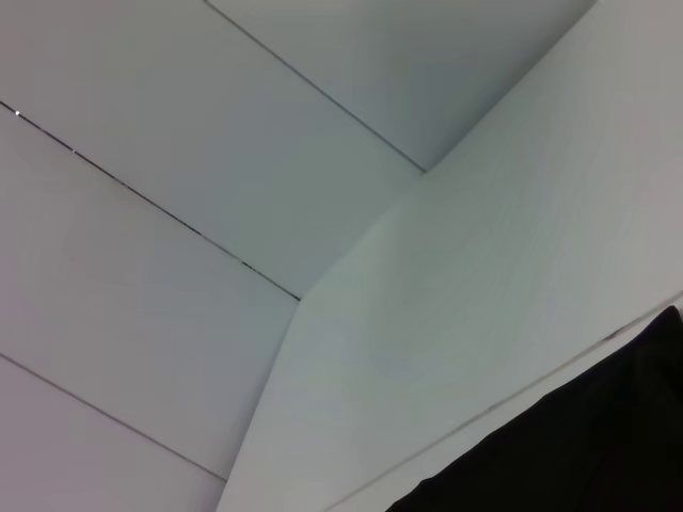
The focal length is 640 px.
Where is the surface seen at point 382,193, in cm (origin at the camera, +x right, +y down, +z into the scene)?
(5.7, -10.8, 107.5)

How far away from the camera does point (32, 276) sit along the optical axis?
0.982 m

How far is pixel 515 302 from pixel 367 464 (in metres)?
0.207

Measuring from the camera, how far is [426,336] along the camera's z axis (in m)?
0.667

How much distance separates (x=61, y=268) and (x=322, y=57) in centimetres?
51.6

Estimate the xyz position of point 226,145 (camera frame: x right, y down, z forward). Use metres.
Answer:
(-0.197, -0.183, 1.054)

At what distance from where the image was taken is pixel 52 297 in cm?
98.5

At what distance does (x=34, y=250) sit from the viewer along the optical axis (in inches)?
39.40

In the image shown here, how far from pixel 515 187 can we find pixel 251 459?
54.3 centimetres

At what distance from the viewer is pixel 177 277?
111.9 centimetres

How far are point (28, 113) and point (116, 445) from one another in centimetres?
54.4

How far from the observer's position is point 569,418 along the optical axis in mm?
387

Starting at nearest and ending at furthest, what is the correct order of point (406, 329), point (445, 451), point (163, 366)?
point (445, 451) → point (406, 329) → point (163, 366)

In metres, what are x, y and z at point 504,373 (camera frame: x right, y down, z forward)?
(0.121, 0.090, 0.501)

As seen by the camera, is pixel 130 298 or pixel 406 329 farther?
pixel 130 298

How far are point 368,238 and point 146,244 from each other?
0.380 meters

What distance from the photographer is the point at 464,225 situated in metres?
0.764

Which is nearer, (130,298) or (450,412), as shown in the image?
(450,412)

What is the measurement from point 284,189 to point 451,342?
1.854ft

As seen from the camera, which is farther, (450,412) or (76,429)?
(76,429)

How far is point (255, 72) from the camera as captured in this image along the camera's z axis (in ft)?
3.181

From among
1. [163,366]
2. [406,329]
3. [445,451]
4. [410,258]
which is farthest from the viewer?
[163,366]

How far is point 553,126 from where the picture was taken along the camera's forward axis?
0.716 metres
